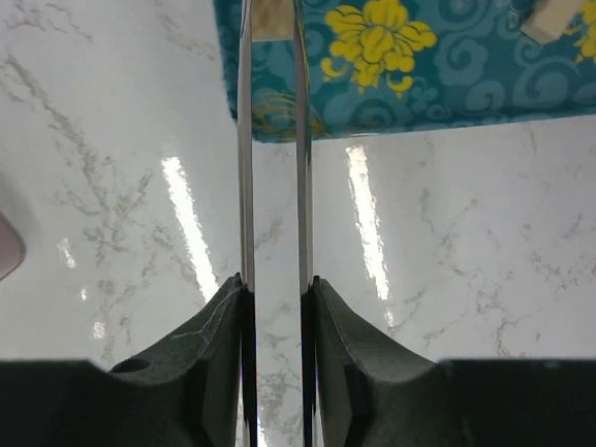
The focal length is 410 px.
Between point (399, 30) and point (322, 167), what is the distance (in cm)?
8.9

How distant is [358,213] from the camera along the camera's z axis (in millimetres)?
267

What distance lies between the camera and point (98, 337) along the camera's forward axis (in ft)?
1.007

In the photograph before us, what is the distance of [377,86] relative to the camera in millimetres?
239

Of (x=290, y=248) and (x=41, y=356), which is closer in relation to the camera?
(x=290, y=248)

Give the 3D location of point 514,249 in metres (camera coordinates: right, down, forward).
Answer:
(0.143, 0.017, 0.270)

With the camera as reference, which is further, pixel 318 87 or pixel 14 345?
pixel 14 345

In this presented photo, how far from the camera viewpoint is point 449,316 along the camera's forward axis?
0.287 m

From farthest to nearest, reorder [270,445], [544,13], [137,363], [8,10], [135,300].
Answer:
[270,445] > [135,300] > [8,10] > [544,13] > [137,363]

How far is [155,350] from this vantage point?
0.083 meters

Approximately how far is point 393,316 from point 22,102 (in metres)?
0.289

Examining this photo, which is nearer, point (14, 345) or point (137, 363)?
point (137, 363)

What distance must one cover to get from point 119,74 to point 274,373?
0.236 metres

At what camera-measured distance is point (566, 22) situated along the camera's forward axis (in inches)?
8.15

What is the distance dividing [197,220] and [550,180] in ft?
0.746

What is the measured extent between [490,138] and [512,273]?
0.093 metres

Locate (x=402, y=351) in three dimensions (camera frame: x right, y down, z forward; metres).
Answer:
(0.021, 0.026, 0.082)

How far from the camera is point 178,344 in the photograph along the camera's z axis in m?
0.085

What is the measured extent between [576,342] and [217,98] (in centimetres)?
29.8

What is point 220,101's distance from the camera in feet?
0.819

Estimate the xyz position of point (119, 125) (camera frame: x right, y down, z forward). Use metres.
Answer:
(-0.116, -0.063, 0.257)

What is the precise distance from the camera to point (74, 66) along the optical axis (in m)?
0.247

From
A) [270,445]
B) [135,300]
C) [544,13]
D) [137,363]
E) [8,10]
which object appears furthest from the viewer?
[270,445]
